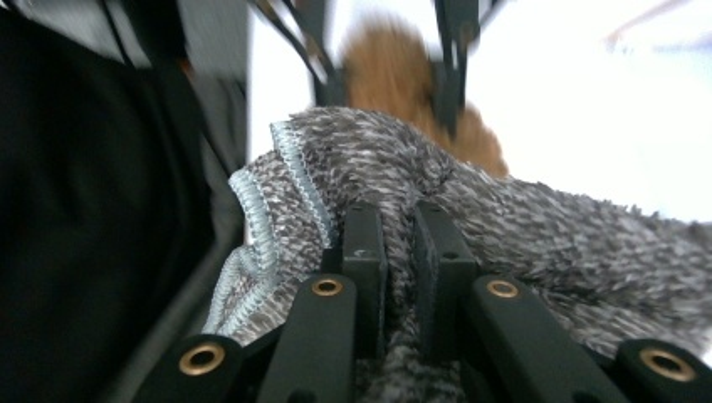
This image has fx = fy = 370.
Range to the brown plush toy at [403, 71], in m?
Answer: 0.151
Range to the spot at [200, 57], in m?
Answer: 1.073
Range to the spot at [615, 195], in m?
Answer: 0.268
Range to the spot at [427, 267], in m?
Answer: 0.081
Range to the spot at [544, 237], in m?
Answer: 0.091
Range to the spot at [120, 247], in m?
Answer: 0.278
